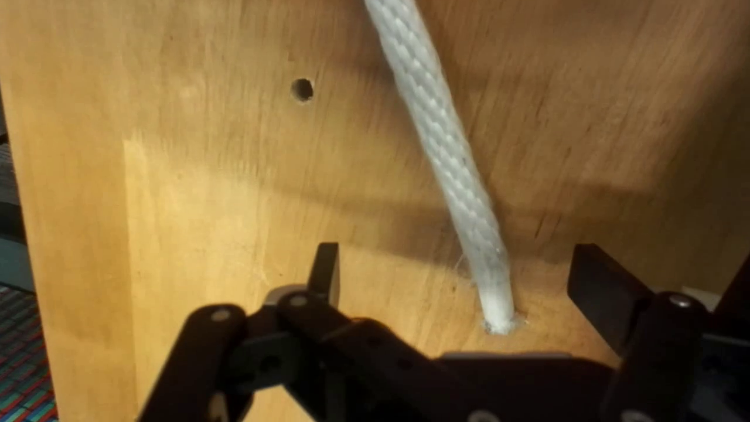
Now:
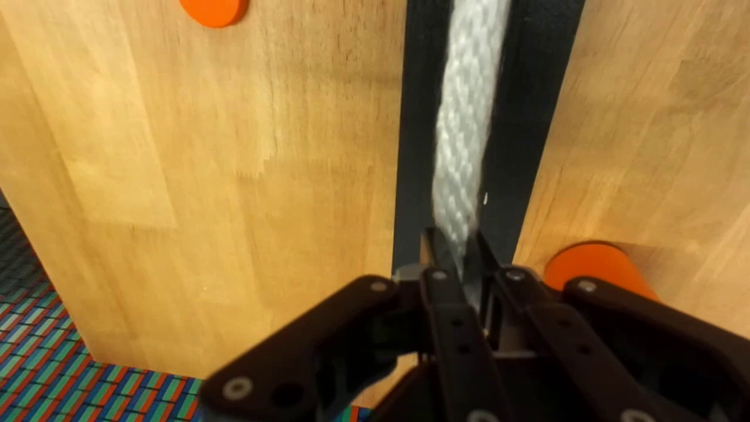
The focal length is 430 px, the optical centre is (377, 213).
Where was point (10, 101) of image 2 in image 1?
[107, 371]
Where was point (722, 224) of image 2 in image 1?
out of view
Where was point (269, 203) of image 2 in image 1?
out of view
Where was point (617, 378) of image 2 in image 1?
on the gripper
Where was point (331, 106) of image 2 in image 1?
out of view
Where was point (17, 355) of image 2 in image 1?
out of view
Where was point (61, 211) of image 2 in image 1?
out of view
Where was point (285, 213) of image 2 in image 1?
out of view
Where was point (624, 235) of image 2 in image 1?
out of view
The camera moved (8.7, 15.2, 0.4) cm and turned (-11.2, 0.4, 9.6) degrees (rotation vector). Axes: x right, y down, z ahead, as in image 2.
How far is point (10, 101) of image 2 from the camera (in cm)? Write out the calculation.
In image 1: (107, 371)
Lens distortion: small
Corrected for the turn = (107, 371) rotated by (11.2, -0.4, -9.6) degrees = (141, 322)
Parallax in y = 322 - 101 = 221 px
Pixels from centre = 322 - 213 = 109 px
Depth = (focal length × move down - pixels from centre × move ahead) / parallax = (430 × 15.2 - 109 × 0.4) / 221 = (6536 - 43.6) / 221 = 6492.4 / 221 = 29.4 cm
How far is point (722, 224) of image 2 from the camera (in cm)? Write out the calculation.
In image 1: out of view, so can't triangulate
Depth by eye ≈ 27.8 cm
